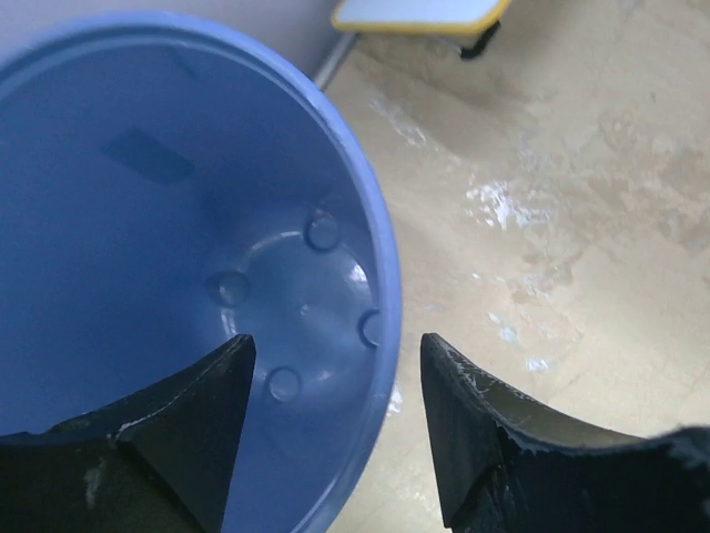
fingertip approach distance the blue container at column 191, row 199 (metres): 0.173
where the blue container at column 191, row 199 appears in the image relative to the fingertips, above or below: above
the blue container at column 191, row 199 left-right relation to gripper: left
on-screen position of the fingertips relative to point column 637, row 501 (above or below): above
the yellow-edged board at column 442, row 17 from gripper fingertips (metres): 0.274
